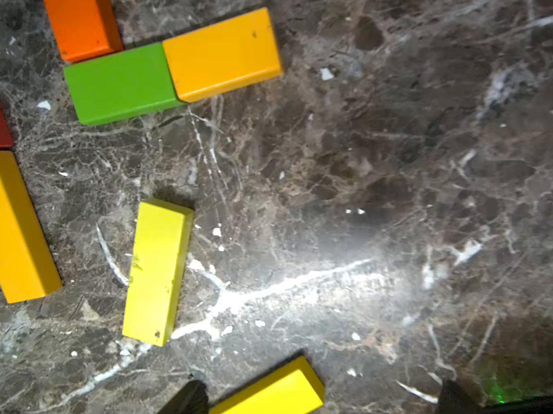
Q: How far off is the green block at pixel (121, 86) from the hand's fingertips?
A: Roughly 0.180 m.
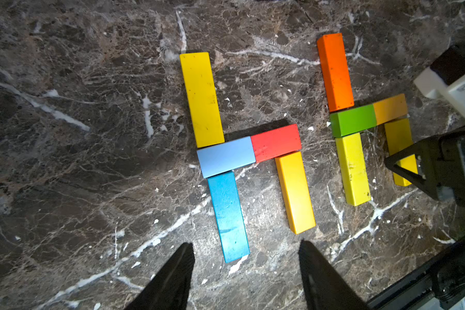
Q: How far off is the red block at pixel (276, 142) from the hand's fingertips?
A: Roughly 0.127 m.
